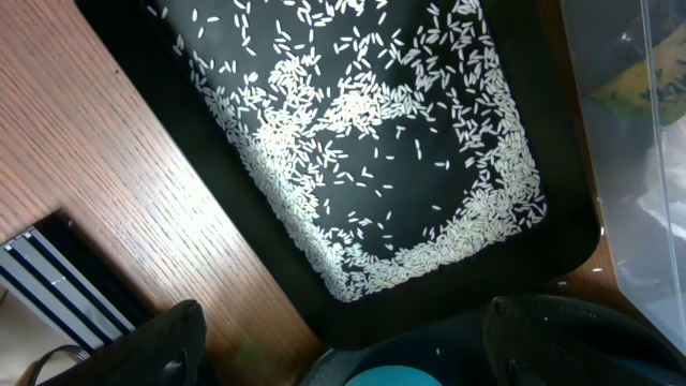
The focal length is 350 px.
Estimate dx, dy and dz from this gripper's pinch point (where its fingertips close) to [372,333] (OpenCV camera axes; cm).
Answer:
(1.9, 6.3, 14.4)

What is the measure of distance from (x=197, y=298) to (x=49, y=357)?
0.458ft

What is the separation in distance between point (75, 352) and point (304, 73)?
0.960ft

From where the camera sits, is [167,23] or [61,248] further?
[61,248]

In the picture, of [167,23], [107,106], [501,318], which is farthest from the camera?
[107,106]

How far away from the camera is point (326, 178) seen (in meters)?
0.23

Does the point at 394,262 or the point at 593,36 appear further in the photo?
the point at 394,262

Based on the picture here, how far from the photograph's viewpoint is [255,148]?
21.8cm

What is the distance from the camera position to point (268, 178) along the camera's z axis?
8.91 inches

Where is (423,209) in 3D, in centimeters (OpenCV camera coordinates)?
(5.2, 1.1, 23.5)

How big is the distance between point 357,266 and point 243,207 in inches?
3.60

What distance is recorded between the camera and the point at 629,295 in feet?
0.84

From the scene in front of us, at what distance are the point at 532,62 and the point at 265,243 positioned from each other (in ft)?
0.63

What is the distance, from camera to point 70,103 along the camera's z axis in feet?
0.71

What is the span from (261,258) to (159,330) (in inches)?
5.74

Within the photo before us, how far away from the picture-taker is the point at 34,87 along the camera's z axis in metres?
0.21

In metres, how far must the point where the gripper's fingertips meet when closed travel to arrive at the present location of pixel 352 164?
0.14

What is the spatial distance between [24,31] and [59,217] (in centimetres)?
12.3

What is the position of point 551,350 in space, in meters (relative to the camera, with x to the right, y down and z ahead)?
(0.040, 0.031, 0.067)

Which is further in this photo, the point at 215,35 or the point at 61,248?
the point at 61,248

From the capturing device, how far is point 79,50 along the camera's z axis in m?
0.20

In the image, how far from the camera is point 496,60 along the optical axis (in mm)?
196

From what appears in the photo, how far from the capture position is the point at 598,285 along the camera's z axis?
0.26 m

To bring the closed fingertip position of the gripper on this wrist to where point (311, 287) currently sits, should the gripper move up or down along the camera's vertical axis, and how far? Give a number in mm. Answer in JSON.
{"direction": "down", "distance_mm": 34}

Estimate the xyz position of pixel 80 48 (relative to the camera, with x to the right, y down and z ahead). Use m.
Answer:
(-0.158, -0.086, 0.204)

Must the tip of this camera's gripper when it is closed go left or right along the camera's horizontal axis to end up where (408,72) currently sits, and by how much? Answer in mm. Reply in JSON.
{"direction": "right", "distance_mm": 37}

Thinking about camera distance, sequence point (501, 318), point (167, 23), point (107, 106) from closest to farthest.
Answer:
point (501, 318) < point (167, 23) < point (107, 106)
